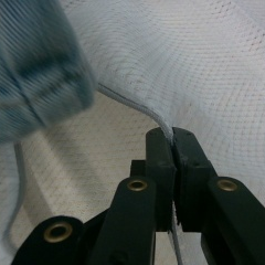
<question>I need to know: is pixel (247, 113) nearer the camera than pixel (81, 213) is? Answer yes or no.</question>
<answer>No.</answer>
<question>From where the camera sits, does pixel (214, 177) lie nearer than pixel (97, 200)? Answer yes or no.</question>
<answer>Yes.</answer>
<question>Which has the larger distance to the camera, pixel (64, 185) or pixel (119, 200)?</question>
<answer>pixel (64, 185)</answer>
<question>How much distance lies between pixel (214, 177) and pixel (247, 113), point to point? I need it in millimetres. Leave out the unit.</question>
<answer>153</answer>
<question>So how far away from us is pixel (243, 114) in this picture? I need it in millimetres. Leave out the unit.</question>
<answer>205</answer>
